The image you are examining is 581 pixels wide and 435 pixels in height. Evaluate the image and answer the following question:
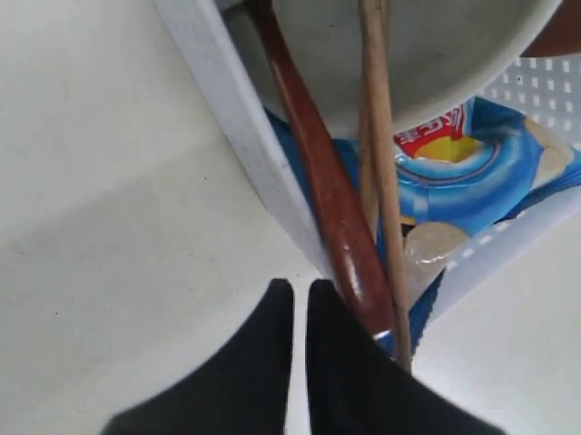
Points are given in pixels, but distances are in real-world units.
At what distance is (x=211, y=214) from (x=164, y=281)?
1.53 inches

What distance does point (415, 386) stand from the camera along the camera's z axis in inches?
2.69

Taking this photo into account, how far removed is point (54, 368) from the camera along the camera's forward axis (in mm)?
202

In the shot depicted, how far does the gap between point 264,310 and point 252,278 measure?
5.54 inches

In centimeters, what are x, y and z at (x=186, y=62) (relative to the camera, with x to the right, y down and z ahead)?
(-4.2, -5.6, 18.3)

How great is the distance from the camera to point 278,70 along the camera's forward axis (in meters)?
0.139

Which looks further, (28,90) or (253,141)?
(28,90)

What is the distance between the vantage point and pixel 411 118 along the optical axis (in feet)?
0.423

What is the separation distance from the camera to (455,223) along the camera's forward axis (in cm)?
15.7

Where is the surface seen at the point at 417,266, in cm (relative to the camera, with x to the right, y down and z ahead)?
(4.4, 2.3, 15.4)

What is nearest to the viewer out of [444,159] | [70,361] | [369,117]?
[369,117]

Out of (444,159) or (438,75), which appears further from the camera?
(444,159)

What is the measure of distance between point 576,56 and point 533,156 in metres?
0.051

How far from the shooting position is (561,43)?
0.162 m

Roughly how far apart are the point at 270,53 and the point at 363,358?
0.321ft

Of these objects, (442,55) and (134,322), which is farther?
(134,322)

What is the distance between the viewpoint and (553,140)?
0.582 ft

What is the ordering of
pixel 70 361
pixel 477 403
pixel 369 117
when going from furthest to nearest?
pixel 477 403 → pixel 70 361 → pixel 369 117

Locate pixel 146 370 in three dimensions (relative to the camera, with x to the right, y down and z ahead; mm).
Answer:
(-71, 85, 225)

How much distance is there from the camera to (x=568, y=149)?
18.2 centimetres

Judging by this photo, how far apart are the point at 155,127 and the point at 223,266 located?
7.8 cm

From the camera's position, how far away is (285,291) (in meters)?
0.108
